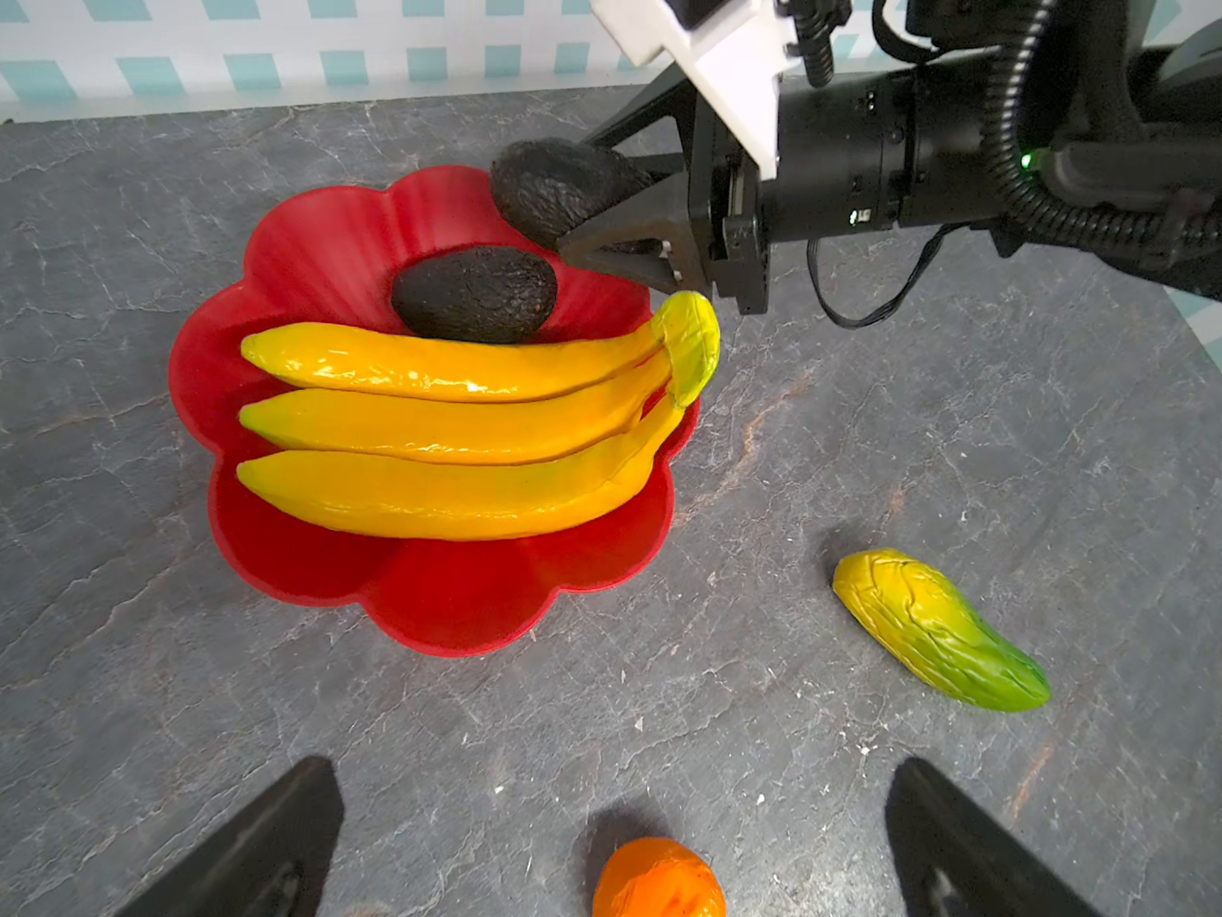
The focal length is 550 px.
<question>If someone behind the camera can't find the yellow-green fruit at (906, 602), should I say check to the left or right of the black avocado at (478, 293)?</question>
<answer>right</answer>
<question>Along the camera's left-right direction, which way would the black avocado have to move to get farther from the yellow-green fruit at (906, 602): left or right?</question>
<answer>left</answer>
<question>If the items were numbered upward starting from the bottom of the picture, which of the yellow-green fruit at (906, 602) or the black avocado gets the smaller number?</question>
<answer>the yellow-green fruit</answer>
